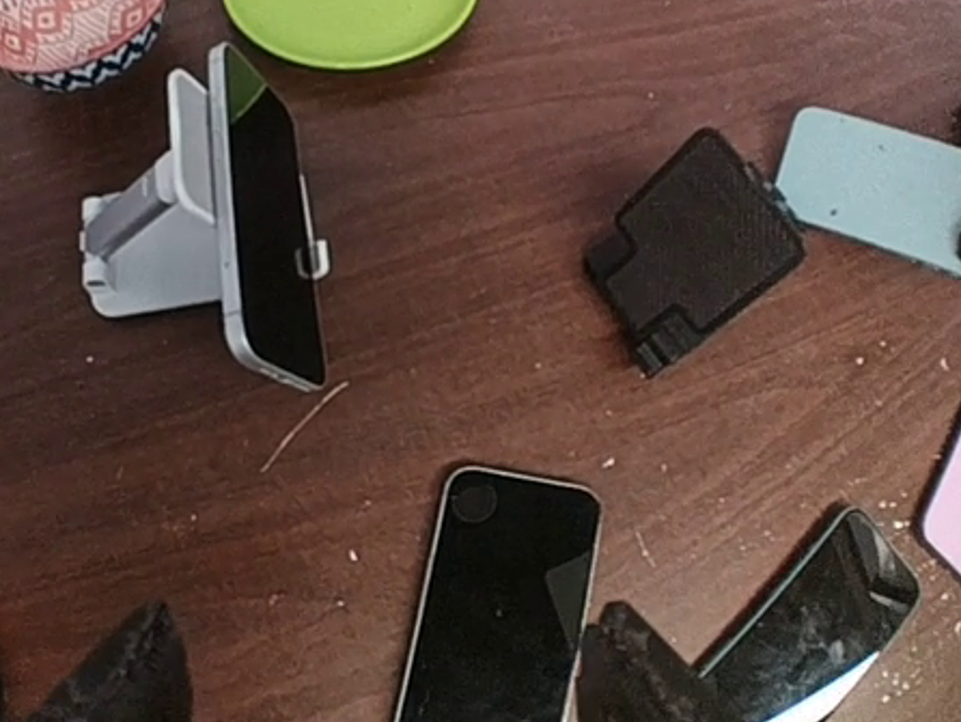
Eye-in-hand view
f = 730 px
Q1. Which way, right or left, should the patterned bowl near 67,9 be shifted to be centred horizontally in the image?
A1. right

Q2. Left or right: which way does the phone stand near 154,272 travel to reach the dark phone near 843,600 in this shot?
A2. right

Q3. gripper needs to line up with the teal phone near 882,186 — move left or right?
A3. right

Q4. in the photo, does the dark phone near 843,600 have to go down or up to get to the teal phone near 882,186?
A4. up

Q5. Using the patterned bowl near 67,9 as the origin, is the teal phone near 882,186 up or down along the image's vertical axis?
A5. down

Q6. Is the gripper's fingertip position past the teal phone near 882,186 after moving 10 centimeters forward? Write 1 for yes and 0 for no.
A6. 0

Q7. in the photo, does the phone stand near 154,272 have to go down or up to get to the patterned bowl near 67,9?
A7. up

